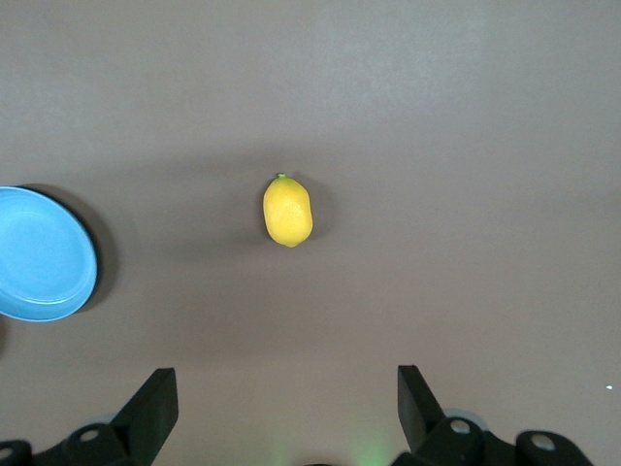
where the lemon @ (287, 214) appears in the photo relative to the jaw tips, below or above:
above
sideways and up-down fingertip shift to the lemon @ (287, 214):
17 millimetres to the left and 50 millimetres up
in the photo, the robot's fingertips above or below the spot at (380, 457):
above
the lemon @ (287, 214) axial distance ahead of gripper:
302 millimetres
